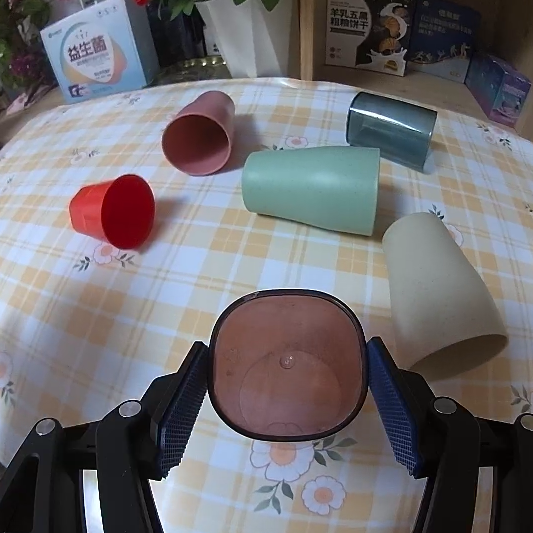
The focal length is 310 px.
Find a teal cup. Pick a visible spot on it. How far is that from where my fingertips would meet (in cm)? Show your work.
Where the fingertips would meet: pixel (288, 358), depth: about 12.9 cm
Teal cup: pixel (328, 188), depth: about 21.6 cm
Ahead = object depth - fingertip depth = 21.6 - 12.9 = 8.7 cm
Right of the fingertips: about 3.0 cm
Down from the fingertips: about -9.8 cm
Straight-line distance = sqrt(ahead^2 + right^2 + down^2) = sqrt(8.7^2 + 3.0^2 + (-9.8)^2) = 13.4 cm
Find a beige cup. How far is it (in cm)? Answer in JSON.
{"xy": [449, 328], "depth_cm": 13.8}
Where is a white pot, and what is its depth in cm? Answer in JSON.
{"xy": [253, 37], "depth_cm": 36.2}
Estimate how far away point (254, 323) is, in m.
0.117
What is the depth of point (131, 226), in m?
0.250
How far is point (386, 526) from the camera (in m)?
0.138
